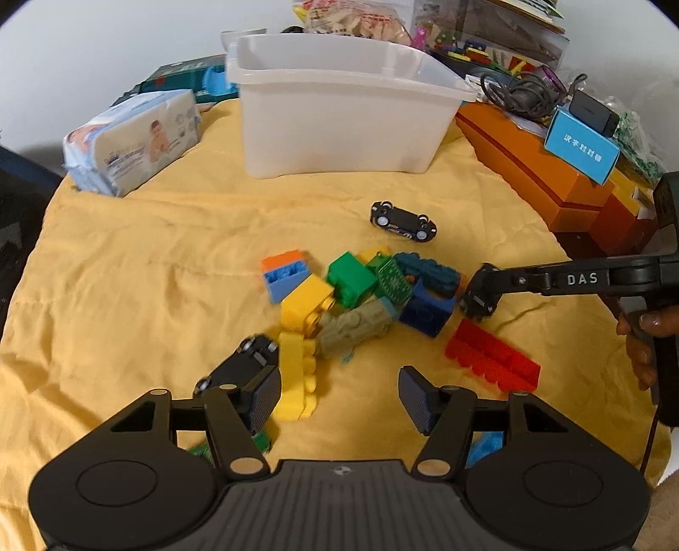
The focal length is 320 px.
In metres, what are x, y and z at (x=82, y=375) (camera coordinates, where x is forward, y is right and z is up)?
(0.168, -0.184, -0.052)

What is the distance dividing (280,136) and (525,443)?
0.326m

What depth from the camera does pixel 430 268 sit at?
0.813 feet

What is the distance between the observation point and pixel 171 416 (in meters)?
0.080

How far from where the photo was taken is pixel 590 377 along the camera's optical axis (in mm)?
213

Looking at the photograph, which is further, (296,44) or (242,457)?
(296,44)

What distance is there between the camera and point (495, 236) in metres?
0.307

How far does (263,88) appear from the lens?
0.762 ft

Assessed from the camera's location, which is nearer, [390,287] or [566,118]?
[390,287]

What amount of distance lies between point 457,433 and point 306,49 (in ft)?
1.490

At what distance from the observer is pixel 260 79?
0.708 feet

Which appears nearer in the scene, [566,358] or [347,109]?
[566,358]

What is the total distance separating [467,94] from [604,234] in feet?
1.039

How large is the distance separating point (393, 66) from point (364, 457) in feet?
1.588

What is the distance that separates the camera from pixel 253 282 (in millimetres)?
240

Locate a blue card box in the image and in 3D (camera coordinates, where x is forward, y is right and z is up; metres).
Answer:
[582, 146], at (0.273, 0.305, 0.196)

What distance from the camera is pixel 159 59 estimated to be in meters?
0.479

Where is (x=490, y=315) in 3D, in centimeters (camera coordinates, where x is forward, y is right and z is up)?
(22.9, 11.9, -1.0)
